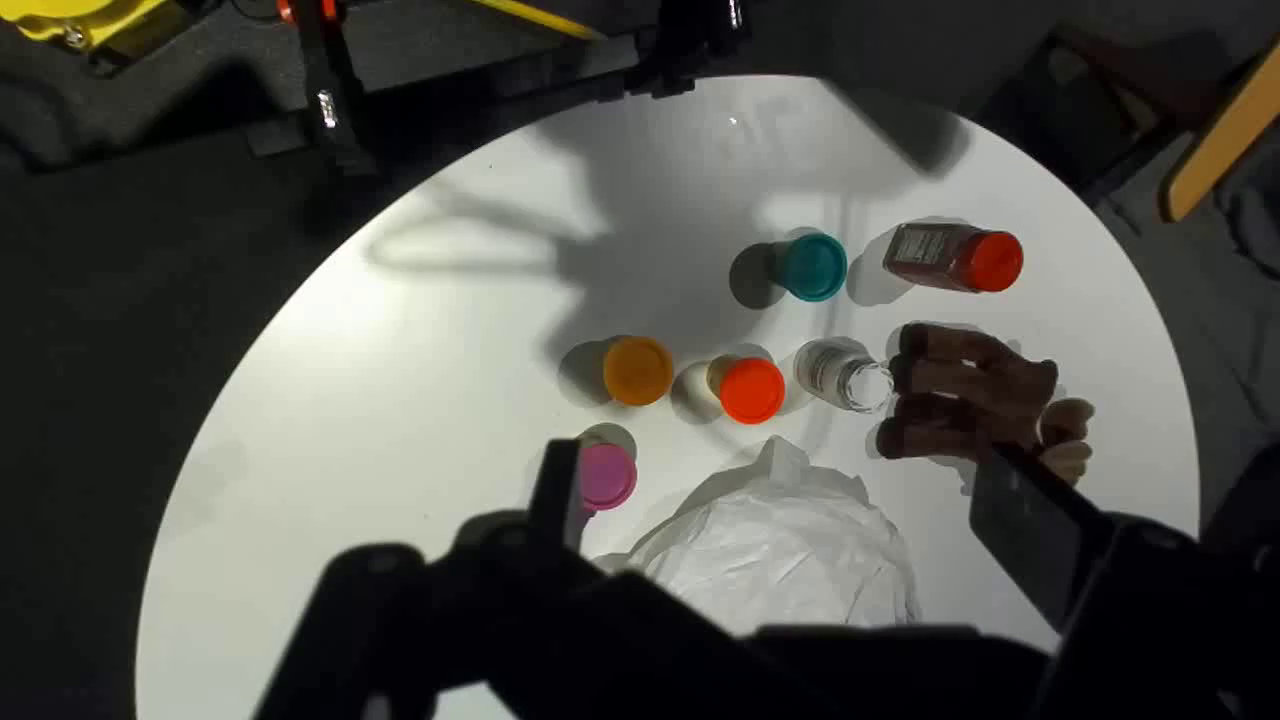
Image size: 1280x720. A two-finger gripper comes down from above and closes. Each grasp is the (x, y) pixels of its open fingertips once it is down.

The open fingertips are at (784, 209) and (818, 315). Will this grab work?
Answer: Yes

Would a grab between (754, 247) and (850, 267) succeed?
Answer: Yes

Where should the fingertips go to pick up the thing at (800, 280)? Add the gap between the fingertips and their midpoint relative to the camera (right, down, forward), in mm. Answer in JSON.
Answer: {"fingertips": [[792, 310], [812, 220]], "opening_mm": 70, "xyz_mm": [124, -76, 570]}

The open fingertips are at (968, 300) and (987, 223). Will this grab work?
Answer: Yes

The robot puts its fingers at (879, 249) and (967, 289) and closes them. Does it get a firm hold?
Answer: No

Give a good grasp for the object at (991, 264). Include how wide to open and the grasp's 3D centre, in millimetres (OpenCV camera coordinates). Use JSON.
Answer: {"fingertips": [[961, 304], [979, 213]], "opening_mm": 68, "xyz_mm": [244, -78, 547]}

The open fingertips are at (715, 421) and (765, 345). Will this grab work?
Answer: Yes

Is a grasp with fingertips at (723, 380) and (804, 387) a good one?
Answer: No

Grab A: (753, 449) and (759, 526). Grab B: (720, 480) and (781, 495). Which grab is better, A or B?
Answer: A

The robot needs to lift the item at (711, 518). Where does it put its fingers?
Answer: [[761, 516], [805, 462]]

